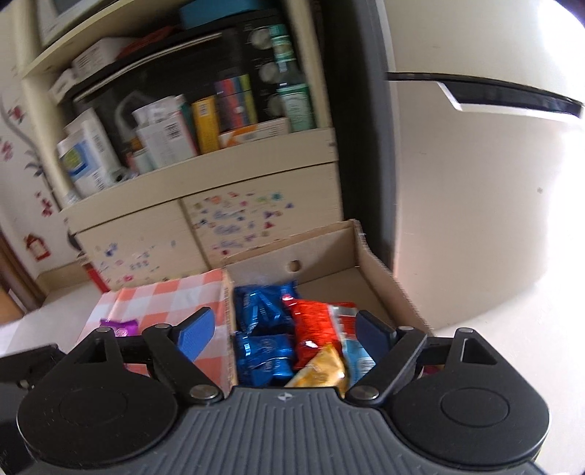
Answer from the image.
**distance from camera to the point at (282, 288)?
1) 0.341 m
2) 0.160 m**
1) 0.341 m

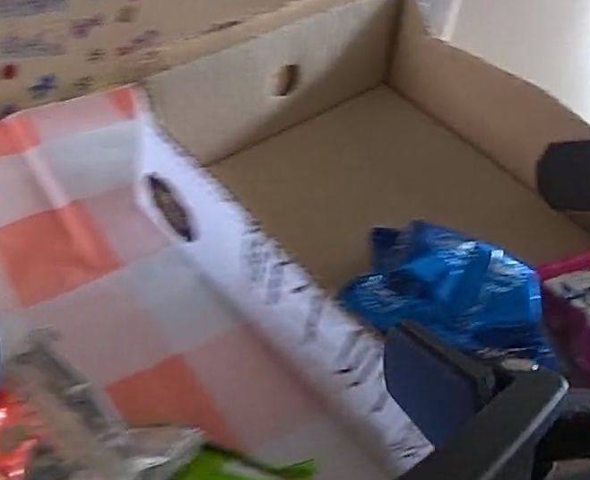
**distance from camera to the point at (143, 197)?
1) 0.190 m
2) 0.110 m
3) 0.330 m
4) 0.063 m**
3) 0.330 m

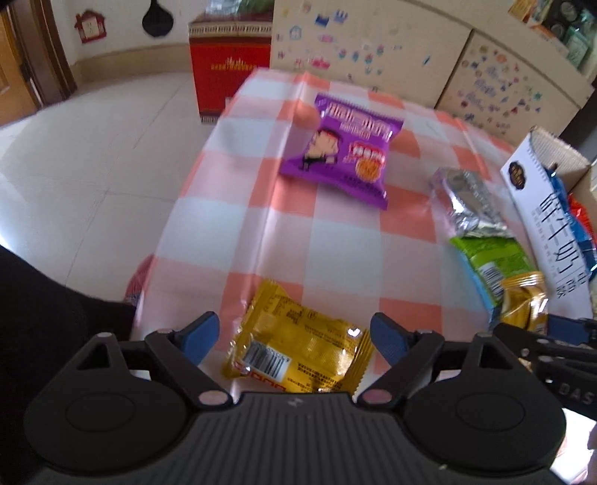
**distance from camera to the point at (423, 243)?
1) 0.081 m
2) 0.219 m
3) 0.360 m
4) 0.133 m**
2) 0.219 m

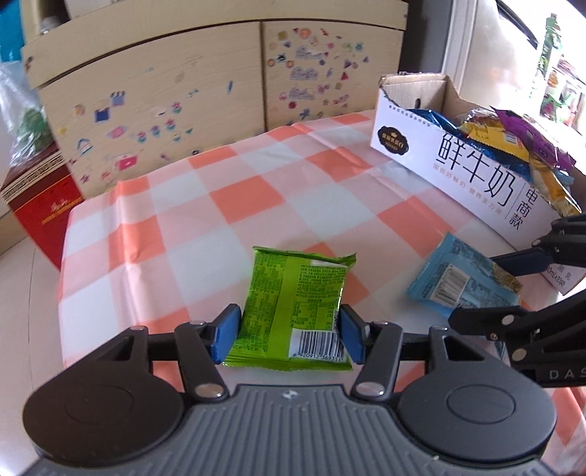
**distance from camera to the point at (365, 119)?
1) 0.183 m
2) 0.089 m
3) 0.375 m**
3) 0.375 m

